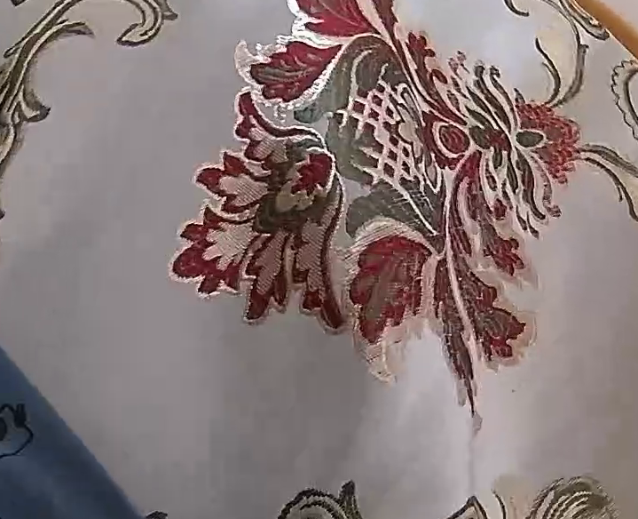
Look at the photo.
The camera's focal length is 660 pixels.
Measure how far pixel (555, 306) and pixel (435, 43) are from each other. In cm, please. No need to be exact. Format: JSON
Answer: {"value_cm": 11}
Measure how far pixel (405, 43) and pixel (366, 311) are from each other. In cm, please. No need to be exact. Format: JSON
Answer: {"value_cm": 12}
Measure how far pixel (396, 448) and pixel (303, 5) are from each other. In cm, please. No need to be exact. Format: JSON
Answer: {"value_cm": 15}
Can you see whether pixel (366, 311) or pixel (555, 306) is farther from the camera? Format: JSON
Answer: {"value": "pixel (555, 306)"}
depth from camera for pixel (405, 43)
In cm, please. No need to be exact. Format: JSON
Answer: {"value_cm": 24}
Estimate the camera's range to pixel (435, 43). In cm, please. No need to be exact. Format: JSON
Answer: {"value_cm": 25}
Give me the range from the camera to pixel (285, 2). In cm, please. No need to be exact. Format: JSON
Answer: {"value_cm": 22}
